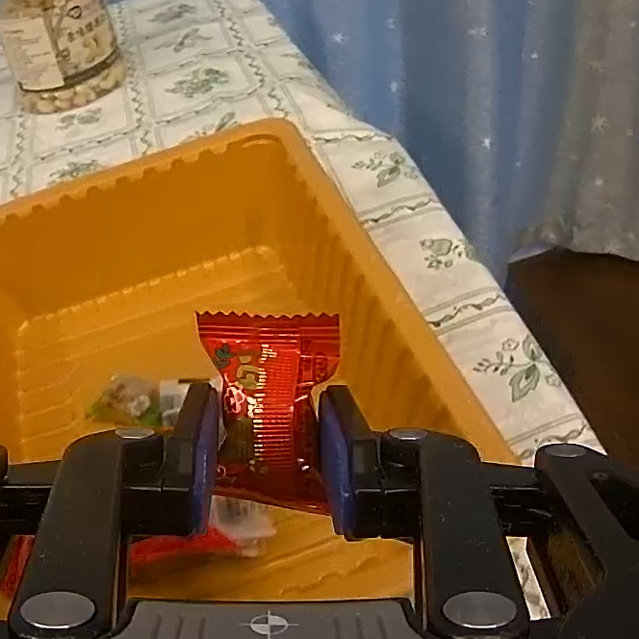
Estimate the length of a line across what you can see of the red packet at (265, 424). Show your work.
Real span ≈ 3.7 cm
Endpoints: (263, 501), (268, 316)
Span in pixels = √((268 - 263)² + (501 - 316)²) = 185 px
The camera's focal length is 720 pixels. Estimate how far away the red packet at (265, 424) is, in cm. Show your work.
Distance = focal length · real span / span in pixels = 720 · 3.7 / 185 = 14.4 cm
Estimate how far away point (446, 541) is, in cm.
6.8
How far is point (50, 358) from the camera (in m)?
0.37
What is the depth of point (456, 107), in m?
0.99
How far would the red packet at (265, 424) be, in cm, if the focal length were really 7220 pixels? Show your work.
Distance = focal length · real span / span in pixels = 7220 · 3.7 / 185 = 144.4 cm
